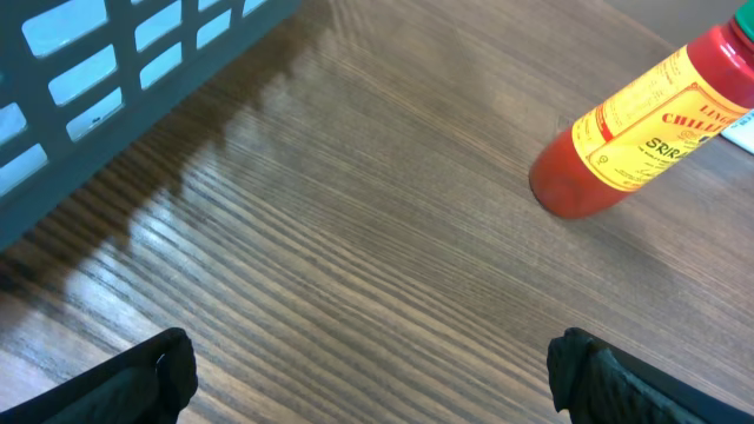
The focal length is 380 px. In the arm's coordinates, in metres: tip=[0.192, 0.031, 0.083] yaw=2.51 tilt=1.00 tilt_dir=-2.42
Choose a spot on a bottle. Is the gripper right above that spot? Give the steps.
Bottle: pixel (689, 98)
Where the gripper would land: (308, 382)
Gap right in the picture ≈ 0.162 m
Gap up in the picture ≈ 0.129 m
Picture right, in the arm's axes = (cos(yaw), sin(yaw)) = (cos(2.51), sin(2.51)) = (-0.807, 0.590)
Picture up, in the arm's axes = (-sin(yaw), cos(yaw)) = (-0.590, -0.807)
Move = gap right × picture right + gap up × picture up = 0.162 × (-0.807, 0.590) + 0.129 × (-0.590, -0.807) = (-0.207, -0.009) m
New position = tip + move = (0.192, 0.031) + (-0.207, -0.009) = (-0.015, 0.022) m
Distance to move = √((-0.207)² + (-0.009)²) = 0.207 m
Lined up (within 0.02 m)? 0.207 ≥ 0.02, so no
